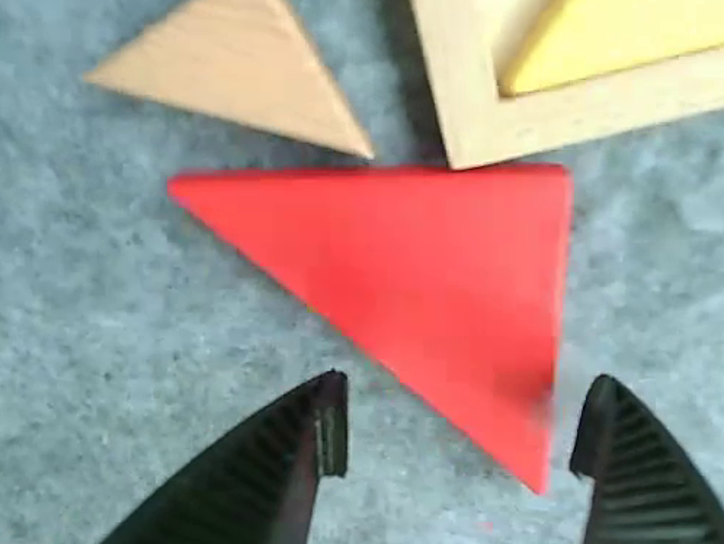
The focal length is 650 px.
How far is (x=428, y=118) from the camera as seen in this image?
0.113m

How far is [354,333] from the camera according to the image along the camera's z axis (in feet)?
0.409

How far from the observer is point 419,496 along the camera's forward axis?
15.1 centimetres

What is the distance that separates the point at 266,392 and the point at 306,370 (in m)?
0.010

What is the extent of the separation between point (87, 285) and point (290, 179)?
5.0 cm

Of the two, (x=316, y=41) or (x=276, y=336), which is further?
(x=276, y=336)

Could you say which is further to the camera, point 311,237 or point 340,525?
point 340,525

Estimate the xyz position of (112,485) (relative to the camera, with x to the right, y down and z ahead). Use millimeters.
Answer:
(-57, 49, 154)

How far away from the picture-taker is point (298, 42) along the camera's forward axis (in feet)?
0.331

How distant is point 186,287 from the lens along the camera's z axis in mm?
131

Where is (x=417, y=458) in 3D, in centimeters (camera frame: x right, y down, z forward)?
(1.2, 4.2, 14.6)

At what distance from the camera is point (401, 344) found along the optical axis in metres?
0.124

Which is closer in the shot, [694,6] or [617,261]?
[694,6]

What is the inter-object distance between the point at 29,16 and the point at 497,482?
129 mm

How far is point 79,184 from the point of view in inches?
4.85

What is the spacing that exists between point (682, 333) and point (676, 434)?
25mm

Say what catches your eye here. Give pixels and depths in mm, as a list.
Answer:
- red triangle (420, 268): 116 mm
- square wooden tray (638, 98): 100 mm
- wooden triangle (239, 63): 103 mm

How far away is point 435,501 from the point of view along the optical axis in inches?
5.94
